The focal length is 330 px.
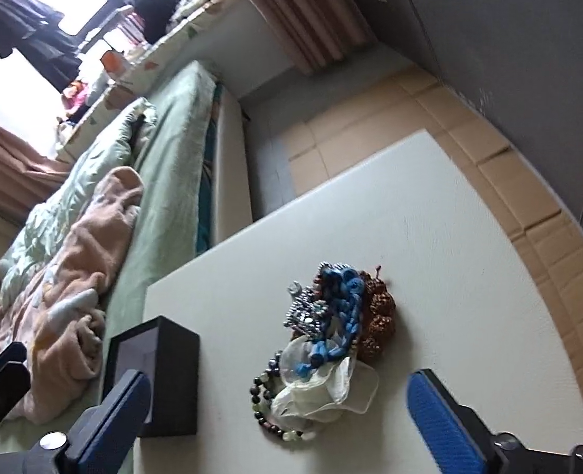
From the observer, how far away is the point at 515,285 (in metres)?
0.191

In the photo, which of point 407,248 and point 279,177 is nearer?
point 407,248

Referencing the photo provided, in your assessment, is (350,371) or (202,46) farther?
(202,46)

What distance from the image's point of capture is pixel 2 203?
1.678 metres

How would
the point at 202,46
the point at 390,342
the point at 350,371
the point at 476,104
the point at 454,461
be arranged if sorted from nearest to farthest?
the point at 454,461 → the point at 350,371 → the point at 390,342 → the point at 476,104 → the point at 202,46

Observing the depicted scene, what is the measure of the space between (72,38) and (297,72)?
171.4 centimetres

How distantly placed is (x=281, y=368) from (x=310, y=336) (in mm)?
34

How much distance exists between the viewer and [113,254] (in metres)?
0.560

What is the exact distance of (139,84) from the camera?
59.67 inches

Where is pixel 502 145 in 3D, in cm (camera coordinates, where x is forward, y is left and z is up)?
(75.9, -59.6, 28.0)

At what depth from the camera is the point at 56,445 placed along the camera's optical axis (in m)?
0.056

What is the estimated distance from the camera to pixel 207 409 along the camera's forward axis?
0.280m

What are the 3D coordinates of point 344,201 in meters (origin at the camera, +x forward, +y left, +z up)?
(0.336, -0.055, 0.037)

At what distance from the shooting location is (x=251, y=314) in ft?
1.052

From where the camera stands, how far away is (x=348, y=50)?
1.478 meters

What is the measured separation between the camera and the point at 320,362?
8.29 inches

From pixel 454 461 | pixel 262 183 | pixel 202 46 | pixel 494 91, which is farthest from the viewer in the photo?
pixel 202 46

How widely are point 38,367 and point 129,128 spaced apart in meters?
0.787

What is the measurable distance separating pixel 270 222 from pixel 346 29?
4.849 ft

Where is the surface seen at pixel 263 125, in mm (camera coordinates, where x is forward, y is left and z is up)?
(1562, 135, 561)

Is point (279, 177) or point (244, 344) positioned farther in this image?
point (279, 177)

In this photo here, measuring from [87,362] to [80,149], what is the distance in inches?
70.87

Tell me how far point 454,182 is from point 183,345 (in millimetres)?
311
